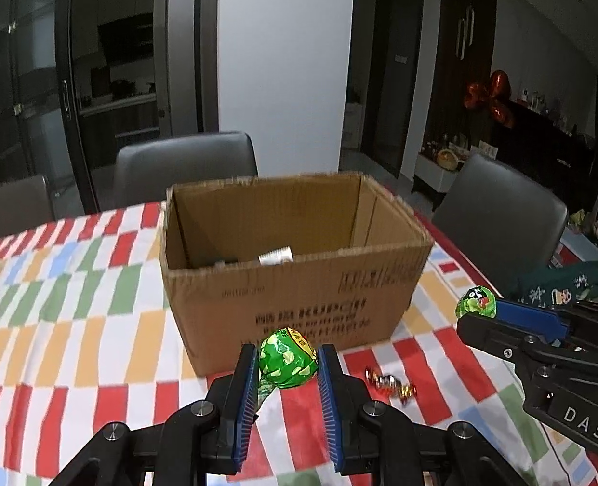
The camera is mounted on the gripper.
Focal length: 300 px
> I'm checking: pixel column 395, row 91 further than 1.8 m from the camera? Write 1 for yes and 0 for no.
1
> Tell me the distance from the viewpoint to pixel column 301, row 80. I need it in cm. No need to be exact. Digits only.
123
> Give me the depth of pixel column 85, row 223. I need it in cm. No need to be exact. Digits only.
54
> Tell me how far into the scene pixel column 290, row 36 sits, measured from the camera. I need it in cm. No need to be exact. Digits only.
110
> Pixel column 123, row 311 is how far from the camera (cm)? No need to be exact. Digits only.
35
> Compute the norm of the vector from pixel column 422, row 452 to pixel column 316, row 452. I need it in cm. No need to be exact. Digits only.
22
